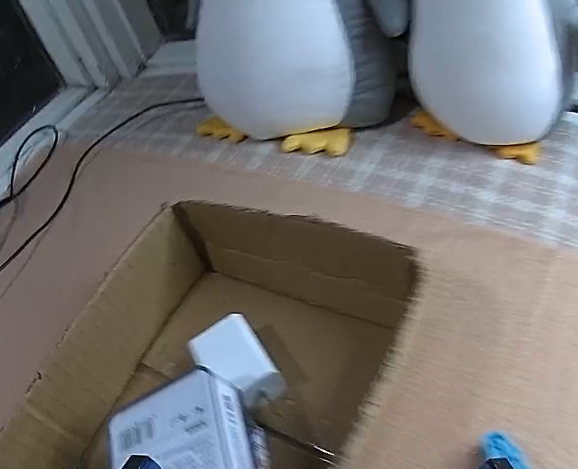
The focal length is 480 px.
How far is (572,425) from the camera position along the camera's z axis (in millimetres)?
198

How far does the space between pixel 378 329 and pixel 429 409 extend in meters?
0.053

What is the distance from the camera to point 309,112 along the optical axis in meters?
0.382

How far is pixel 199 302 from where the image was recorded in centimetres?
31.0

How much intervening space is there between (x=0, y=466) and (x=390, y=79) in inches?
15.25

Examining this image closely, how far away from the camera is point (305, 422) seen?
233 millimetres

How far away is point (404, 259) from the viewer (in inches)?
8.64

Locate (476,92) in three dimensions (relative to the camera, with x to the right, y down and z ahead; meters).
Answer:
(0.126, -0.104, 0.311)

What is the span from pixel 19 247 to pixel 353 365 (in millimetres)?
366

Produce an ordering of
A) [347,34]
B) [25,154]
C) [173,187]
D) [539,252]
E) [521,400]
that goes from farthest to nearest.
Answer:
1. [25,154]
2. [173,187]
3. [347,34]
4. [539,252]
5. [521,400]

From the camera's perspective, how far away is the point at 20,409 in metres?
0.222

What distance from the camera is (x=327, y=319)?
10.77 inches

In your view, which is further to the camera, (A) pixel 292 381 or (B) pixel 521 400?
(A) pixel 292 381

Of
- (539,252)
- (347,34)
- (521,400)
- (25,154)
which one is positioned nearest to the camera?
(521,400)

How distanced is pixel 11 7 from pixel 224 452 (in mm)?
646

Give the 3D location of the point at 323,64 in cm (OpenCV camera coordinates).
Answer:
(2.4, -13.1, 35.5)

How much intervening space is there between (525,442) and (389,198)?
7.62 inches

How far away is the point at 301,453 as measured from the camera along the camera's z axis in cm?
22.2

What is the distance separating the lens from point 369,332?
0.852 ft

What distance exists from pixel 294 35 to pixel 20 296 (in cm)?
31.5

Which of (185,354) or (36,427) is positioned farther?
(185,354)

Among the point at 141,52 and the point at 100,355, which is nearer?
the point at 100,355

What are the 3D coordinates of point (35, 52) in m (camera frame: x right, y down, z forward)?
(-0.353, -0.274, 0.586)
